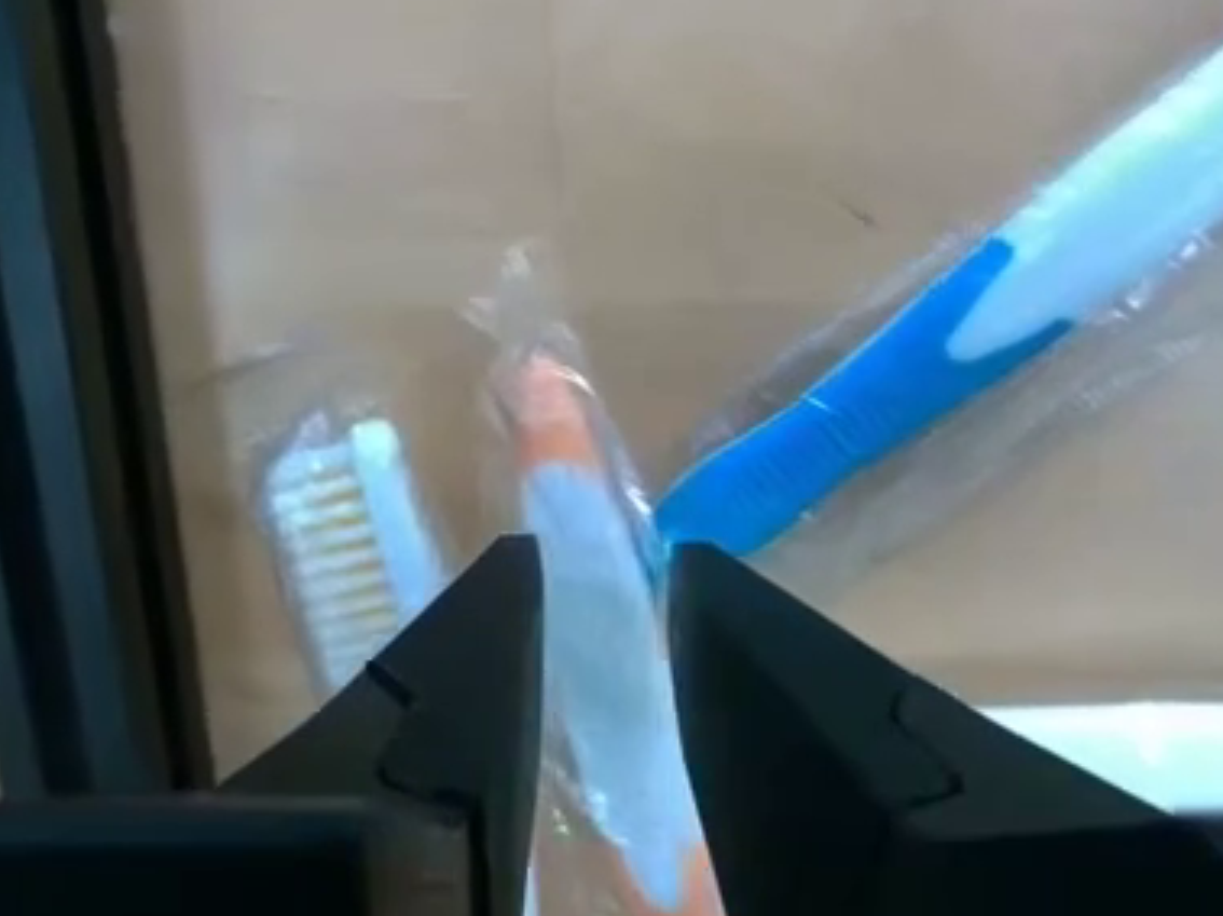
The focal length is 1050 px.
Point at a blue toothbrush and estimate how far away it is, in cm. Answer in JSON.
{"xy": [1195, 156], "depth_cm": 10.9}
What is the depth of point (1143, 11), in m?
0.108
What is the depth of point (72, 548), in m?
0.126
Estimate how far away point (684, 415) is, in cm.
12.4
